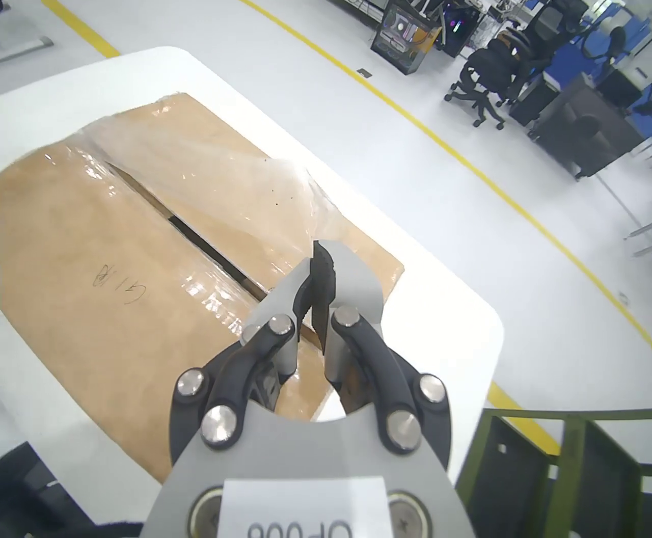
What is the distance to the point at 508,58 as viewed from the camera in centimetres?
196.2

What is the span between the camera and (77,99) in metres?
0.423

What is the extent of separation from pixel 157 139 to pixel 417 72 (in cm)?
297.3

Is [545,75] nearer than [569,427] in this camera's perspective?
No

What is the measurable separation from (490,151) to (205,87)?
7.907 feet

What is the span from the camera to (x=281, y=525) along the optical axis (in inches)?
1.63

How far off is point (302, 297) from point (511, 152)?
2957 millimetres

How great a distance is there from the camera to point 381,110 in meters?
1.831

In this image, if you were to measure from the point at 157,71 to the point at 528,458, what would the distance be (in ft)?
5.652

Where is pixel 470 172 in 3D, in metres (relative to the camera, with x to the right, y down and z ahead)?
(1.170, -0.667, 1.809)

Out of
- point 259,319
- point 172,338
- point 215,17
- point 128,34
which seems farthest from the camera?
point 215,17

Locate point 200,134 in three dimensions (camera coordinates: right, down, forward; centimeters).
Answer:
(-12.0, -12.9, 24.8)

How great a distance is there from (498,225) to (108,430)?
2.072 metres

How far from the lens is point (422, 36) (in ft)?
6.599

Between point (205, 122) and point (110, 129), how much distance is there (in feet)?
0.284

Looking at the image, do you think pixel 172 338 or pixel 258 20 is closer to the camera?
pixel 172 338

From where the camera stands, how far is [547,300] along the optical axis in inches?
57.60

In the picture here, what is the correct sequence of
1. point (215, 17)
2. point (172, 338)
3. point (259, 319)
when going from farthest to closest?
point (215, 17), point (172, 338), point (259, 319)

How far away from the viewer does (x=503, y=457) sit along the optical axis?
2.741ft

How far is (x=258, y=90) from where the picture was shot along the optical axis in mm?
1533

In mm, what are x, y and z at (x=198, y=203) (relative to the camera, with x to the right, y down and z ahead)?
(-102, -49, 210)

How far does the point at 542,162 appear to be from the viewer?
2297 millimetres

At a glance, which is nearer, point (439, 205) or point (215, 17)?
point (439, 205)
